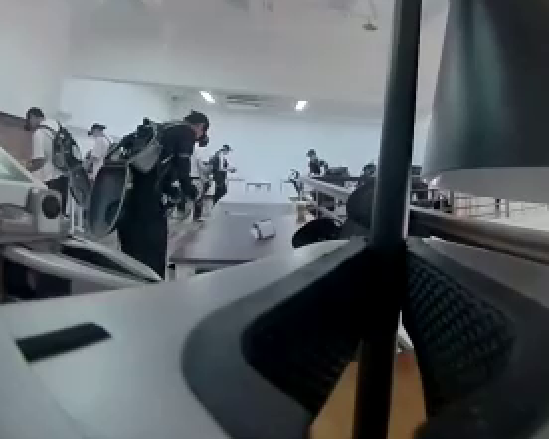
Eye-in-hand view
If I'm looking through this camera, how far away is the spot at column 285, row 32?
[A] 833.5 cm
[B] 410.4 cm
[B] 410.4 cm
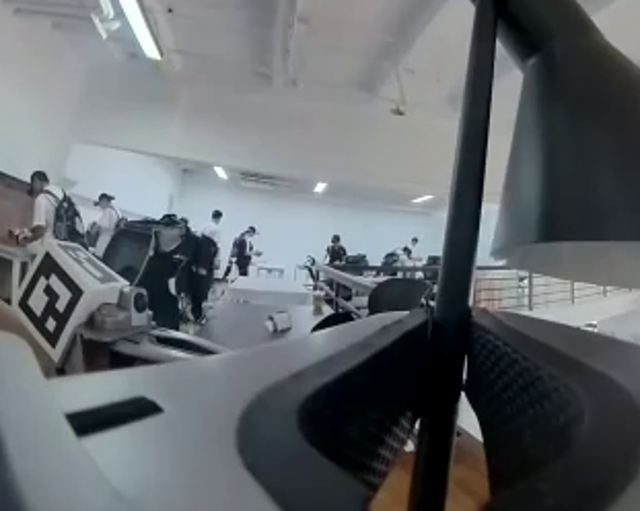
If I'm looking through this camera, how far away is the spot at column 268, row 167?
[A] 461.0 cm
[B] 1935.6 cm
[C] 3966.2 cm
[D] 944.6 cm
[A] 461.0 cm
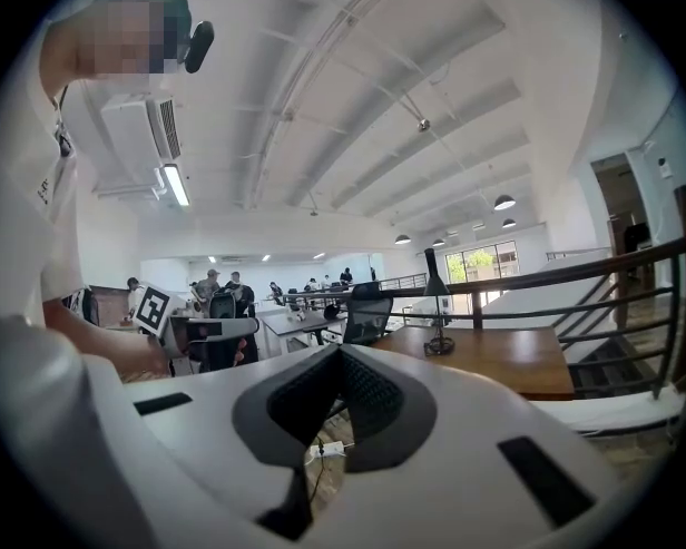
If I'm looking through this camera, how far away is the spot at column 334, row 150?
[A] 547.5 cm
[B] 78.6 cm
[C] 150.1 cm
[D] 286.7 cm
[D] 286.7 cm
